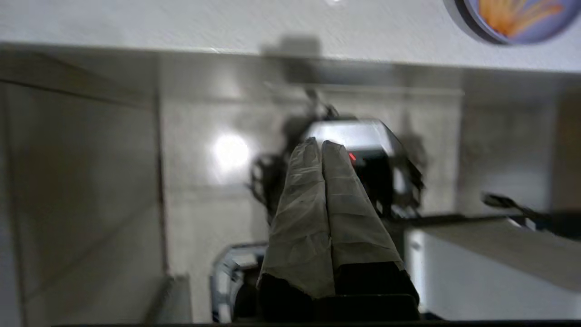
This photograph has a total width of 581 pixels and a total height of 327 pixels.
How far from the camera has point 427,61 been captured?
15.75 inches

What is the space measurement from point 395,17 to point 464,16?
0.320ft

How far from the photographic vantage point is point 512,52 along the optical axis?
421 mm

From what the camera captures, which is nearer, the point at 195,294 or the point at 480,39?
the point at 480,39

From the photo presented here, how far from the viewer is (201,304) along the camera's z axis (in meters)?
1.239

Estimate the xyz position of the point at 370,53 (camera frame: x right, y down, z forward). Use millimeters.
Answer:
(104, -151, 387)

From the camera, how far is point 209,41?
1.166 ft

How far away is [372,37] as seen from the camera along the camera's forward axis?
0.385 m

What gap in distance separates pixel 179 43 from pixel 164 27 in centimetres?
2.3

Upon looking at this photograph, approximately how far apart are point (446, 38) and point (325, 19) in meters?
0.170

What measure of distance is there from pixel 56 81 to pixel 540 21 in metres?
0.741

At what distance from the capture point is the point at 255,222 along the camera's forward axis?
119.8cm

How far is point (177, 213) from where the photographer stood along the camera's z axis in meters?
1.146

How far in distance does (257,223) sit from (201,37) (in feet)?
3.039

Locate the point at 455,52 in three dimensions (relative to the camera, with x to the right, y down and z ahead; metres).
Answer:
(0.227, -0.161, 0.405)

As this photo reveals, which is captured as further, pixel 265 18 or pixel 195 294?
pixel 195 294

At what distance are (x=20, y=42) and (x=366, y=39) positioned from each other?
1.321ft

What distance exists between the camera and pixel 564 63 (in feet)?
1.435

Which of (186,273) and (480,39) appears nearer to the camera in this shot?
(480,39)

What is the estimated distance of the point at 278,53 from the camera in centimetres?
37.0

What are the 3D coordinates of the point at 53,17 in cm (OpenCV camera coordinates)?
(-26.3, -16.9, 32.5)
